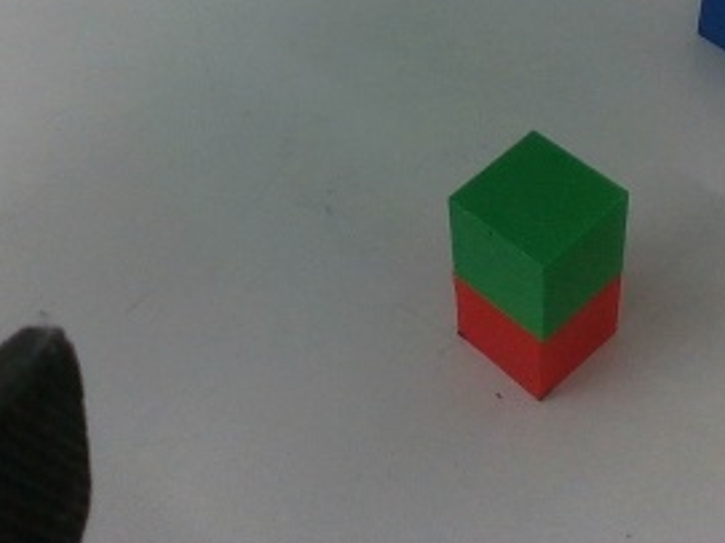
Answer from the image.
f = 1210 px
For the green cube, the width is 68 mm.
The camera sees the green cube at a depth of 456 mm.
